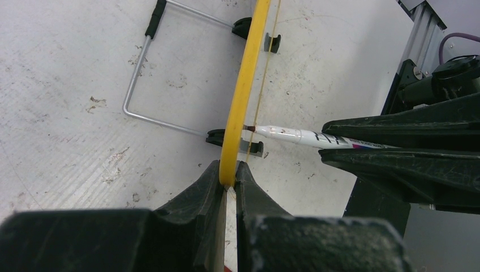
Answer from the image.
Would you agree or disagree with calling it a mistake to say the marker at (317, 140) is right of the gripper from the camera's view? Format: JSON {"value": "disagree"}
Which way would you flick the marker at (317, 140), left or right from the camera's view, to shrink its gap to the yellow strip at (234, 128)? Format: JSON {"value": "left"}
